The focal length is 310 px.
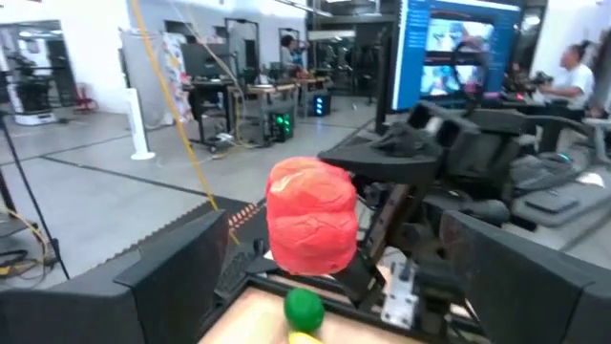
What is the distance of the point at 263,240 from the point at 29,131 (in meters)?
5.79

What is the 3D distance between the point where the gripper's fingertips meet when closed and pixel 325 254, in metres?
0.07

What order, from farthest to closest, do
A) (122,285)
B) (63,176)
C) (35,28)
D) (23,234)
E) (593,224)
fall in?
(35,28)
(63,176)
(593,224)
(23,234)
(122,285)

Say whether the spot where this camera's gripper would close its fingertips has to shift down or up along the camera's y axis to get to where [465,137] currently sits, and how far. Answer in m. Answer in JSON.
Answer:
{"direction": "up", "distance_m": 0.044}

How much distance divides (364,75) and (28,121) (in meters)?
5.72

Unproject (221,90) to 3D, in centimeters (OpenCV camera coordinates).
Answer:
(-118.9, -116.9, 426.6)

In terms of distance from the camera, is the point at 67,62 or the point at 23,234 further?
the point at 67,62

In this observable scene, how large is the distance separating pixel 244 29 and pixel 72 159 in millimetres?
3130

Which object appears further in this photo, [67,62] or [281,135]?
[67,62]

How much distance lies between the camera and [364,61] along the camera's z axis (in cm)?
558.5

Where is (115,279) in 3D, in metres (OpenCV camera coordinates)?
(-0.038, 0.021, 0.061)

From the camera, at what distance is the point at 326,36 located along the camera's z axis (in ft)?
18.18

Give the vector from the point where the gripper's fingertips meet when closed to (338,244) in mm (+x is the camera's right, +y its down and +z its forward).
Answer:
(7, 20, 66)

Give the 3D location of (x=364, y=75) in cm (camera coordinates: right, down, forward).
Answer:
(102.7, -182.4, 564.2)

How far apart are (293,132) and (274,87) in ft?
2.68

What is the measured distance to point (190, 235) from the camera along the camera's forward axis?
3.34 inches

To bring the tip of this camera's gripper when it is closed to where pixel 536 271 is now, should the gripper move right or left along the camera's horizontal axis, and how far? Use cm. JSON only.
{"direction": "right", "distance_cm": 4.1}

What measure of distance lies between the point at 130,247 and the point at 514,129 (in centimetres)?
242.3

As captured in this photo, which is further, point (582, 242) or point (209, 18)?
point (209, 18)

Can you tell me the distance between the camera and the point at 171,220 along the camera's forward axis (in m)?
2.53

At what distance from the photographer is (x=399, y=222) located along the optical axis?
247 mm

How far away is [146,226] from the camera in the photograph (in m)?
2.41

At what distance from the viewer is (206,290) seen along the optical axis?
3.48 inches

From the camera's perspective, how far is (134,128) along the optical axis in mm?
3958

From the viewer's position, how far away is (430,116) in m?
0.23

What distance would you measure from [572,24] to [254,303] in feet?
17.71

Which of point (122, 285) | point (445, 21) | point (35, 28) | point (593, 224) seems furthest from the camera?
point (35, 28)
